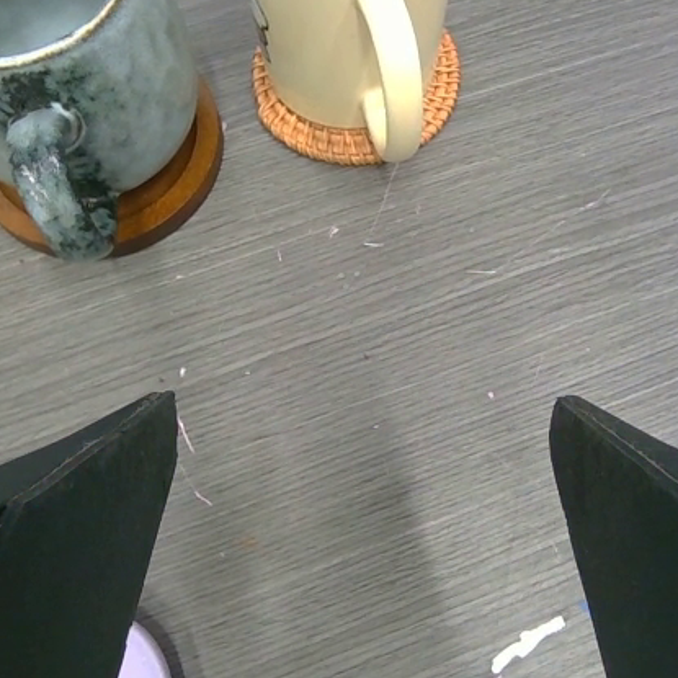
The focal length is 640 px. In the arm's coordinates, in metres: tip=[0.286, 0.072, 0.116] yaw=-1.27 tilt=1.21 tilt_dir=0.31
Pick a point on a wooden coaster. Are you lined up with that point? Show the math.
Wooden coaster: at (325, 144)
Where the gripper would land if lowered vertically: (367, 468)
Gap right in the image ≈ -0.020 m
Gap up in the image ≈ 0.139 m
Image right, in the arm's axes = (cos(yaw), sin(yaw)) = (cos(-1.27), sin(-1.27)) = (0.296, -0.955)
Image up, in the arm's axes = (-sin(yaw), cos(yaw)) = (0.955, 0.296)
Move = gap right * image right + gap up * image up = -0.020 * (0.296, -0.955) + 0.139 * (0.955, 0.296) = (0.127, 0.060) m
Target = tip + move = (0.286, 0.072) + (0.127, 0.060) = (0.413, 0.132) m
Distance to move = sqrt(0.127^2 + 0.060^2) = 0.140 m
Lined up (within 0.02 m)? 0.140 >= 0.02, so no
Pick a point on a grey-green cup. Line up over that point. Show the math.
Grey-green cup: at (49, 105)
Where the gripper would land if lowered vertically: (367, 468)
Gap right in the image ≈ -0.099 m
Gap up in the image ≈ 0.100 m
Image right, in the arm's axes = (cos(yaw), sin(yaw)) = (cos(-1.27), sin(-1.27)) = (0.296, -0.955)
Image up, in the arm's axes = (-sin(yaw), cos(yaw)) = (0.955, 0.296)
Move = gap right * image right + gap up * image up = -0.099 * (0.296, -0.955) + 0.100 * (0.955, 0.296) = (0.066, 0.124) m
Target = tip + move = (0.286, 0.072) + (0.066, 0.124) = (0.352, 0.196) m
Distance to move = sqrt(0.066^2 + 0.124^2) = 0.140 m
Lined up already (within 0.02 m)? 0.140 >= 0.02, so no
